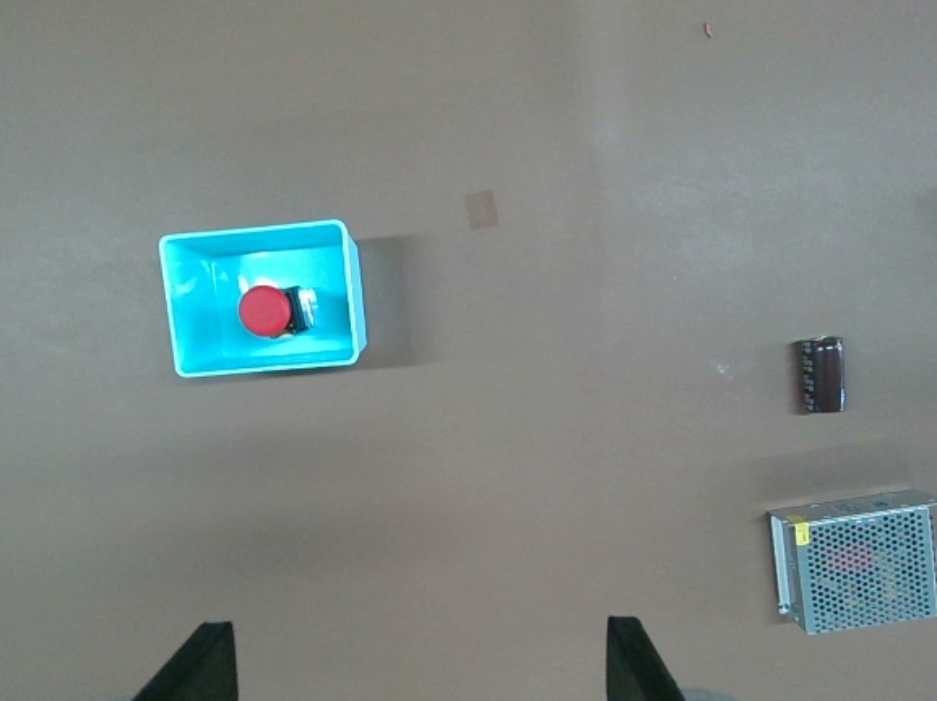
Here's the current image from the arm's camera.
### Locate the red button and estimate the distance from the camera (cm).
(265, 310), 47 cm

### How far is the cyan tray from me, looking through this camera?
49 cm

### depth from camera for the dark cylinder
51 cm

